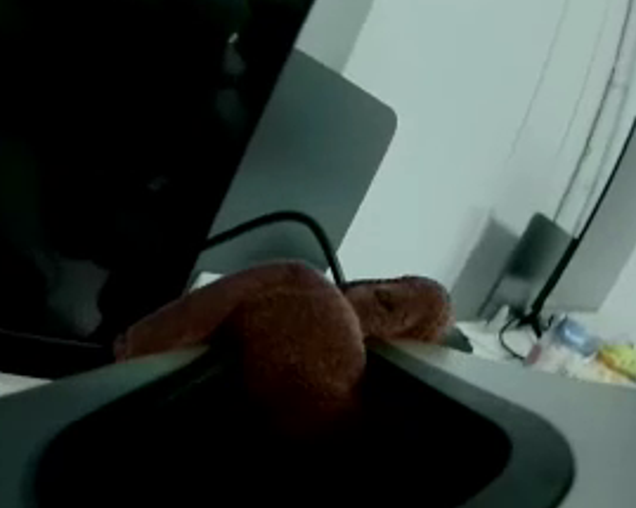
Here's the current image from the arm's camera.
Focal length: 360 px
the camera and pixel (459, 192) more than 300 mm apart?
yep
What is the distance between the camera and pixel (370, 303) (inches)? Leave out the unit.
4.3
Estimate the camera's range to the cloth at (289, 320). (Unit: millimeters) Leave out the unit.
93
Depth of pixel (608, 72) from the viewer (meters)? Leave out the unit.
0.950
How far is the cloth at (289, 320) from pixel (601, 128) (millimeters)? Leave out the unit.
1412
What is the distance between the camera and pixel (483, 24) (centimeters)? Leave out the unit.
45.4
